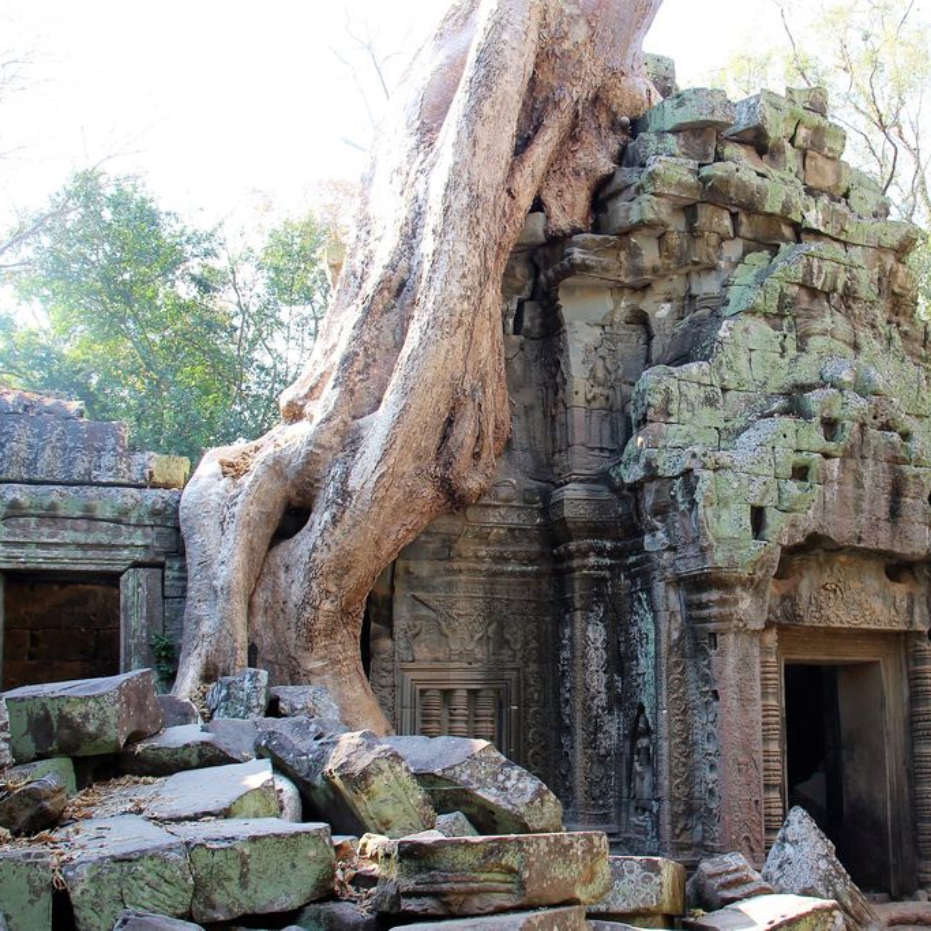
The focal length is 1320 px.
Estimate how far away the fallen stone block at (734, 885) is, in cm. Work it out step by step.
Edge pixels: (690, 906), (768, 882)
Physical span ≈ 34.1 cm
Apparent span = √((768 − 690)² + (906 − 882)²) = 82 px
Distance from the camera = focal length × physical span / apparent span = 1320 × 34.1 / 82 = 548.9 cm
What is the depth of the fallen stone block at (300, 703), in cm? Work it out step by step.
Edge pixels: (271, 702), (338, 706)
Physical span ≈ 32.4 cm
Apparent span = √((338 − 271)² + (706 − 702)²) = 67 px
Distance from the camera = focal length × physical span / apparent span = 1320 × 32.4 / 67 = 638.3 cm
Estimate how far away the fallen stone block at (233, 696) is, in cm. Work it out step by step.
Edge pixels: (205, 695), (268, 695)
Physical span ≈ 29.8 cm
Apparent span = 268 − 205 = 63 px
Distance from the camera = focal length × physical span / apparent span = 1320 × 29.8 / 63 = 624.4 cm
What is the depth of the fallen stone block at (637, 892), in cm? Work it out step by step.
Edge pixels: (589, 909), (684, 908)
Physical span ≈ 35.1 cm
Apparent span = √((684 − 589)² + (909 − 908)²) = 95 px
Distance from the camera = focal length × physical span / apparent span = 1320 × 35.1 / 95 = 487.7 cm
